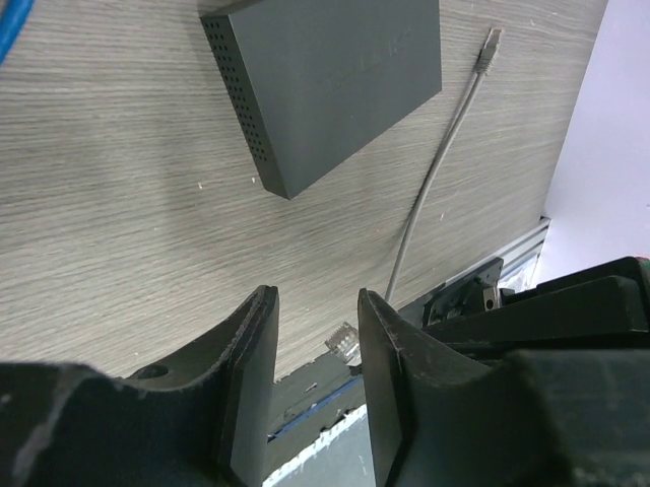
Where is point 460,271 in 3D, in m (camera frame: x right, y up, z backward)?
(0.175, -0.033, -0.519)

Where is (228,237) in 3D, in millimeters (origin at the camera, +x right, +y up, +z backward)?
(-59, 5, -241)

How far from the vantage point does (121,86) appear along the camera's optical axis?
6.80 inches

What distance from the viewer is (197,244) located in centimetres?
22.8

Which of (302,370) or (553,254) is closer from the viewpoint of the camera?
(302,370)

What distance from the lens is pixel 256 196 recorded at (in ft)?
0.804

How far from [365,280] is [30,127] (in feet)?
0.891

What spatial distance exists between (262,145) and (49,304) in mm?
129

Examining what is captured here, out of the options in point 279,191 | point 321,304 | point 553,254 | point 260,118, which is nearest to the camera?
point 260,118

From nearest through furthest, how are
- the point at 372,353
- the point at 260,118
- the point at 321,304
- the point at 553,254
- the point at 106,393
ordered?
the point at 106,393, the point at 372,353, the point at 260,118, the point at 321,304, the point at 553,254

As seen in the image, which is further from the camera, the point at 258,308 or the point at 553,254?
the point at 553,254

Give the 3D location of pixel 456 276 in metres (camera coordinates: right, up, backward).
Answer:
(0.169, -0.040, -0.517)

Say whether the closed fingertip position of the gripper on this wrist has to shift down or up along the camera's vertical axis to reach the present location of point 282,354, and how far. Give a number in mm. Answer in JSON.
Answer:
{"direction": "down", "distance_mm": 69}

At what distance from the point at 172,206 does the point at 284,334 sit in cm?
14.6

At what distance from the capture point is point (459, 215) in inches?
18.02

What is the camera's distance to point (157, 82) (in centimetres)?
18.2

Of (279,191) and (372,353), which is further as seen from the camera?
(279,191)

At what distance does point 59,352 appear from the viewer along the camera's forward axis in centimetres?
19.4

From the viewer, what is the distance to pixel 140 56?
0.174 meters

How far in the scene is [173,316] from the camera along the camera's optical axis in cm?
23.3

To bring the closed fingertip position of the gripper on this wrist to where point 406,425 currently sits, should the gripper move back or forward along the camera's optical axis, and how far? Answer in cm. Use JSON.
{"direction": "back", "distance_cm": 8.5}

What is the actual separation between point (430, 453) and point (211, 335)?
57 mm

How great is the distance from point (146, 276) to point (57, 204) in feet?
0.189

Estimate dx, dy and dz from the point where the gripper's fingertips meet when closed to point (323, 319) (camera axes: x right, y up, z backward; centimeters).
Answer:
(0.1, -4.4, -19.2)

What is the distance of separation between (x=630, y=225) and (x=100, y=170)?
760mm

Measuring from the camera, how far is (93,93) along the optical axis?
16.6 centimetres

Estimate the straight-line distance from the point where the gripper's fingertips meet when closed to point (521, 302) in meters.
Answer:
0.096
